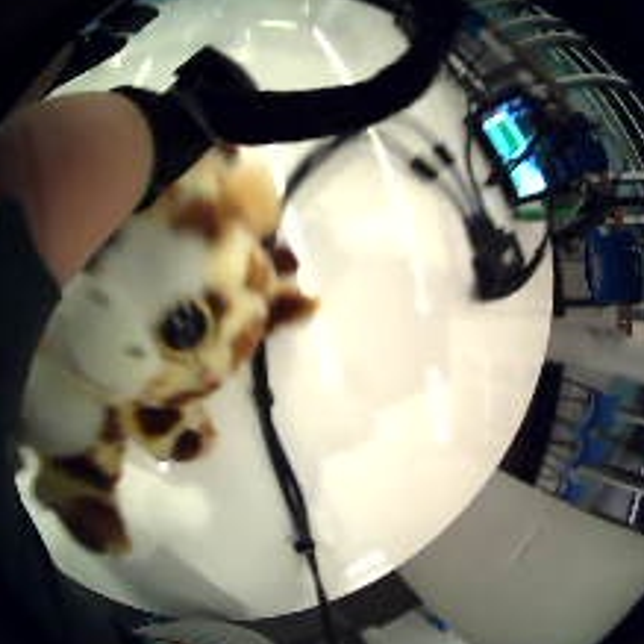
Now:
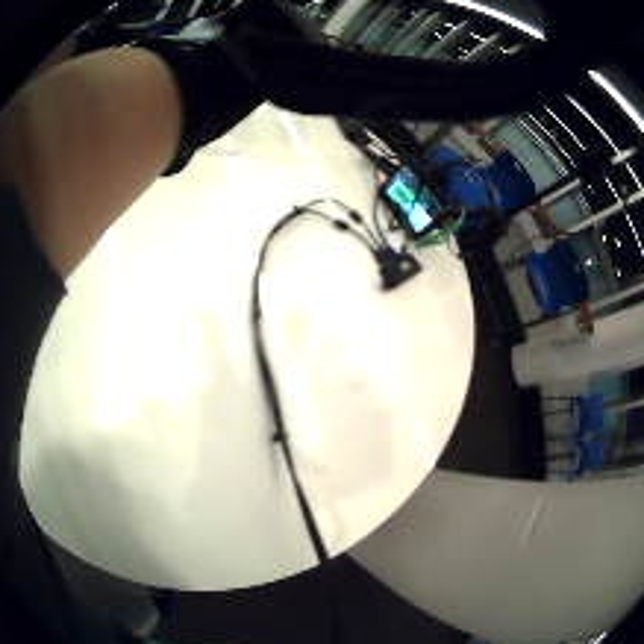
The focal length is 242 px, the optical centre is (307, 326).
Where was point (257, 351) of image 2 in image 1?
[257, 433]
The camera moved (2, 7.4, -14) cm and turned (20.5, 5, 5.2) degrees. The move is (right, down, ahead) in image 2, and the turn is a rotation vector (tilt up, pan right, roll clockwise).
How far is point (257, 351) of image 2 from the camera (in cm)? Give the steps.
In image 1: (257, 433)
Lens distortion: too large to triangulate
Depth ≈ 23.0 cm
